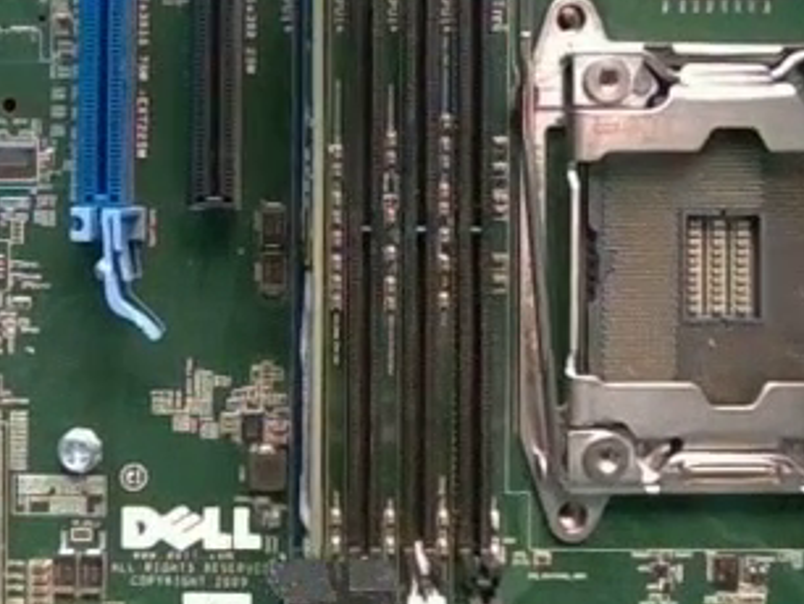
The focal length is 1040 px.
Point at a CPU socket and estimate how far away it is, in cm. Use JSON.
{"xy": [718, 345], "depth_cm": 19.3}
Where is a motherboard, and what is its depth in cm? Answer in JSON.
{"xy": [245, 87], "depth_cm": 19.8}
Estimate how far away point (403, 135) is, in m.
0.20
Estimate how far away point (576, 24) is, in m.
0.20
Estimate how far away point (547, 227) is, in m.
0.19
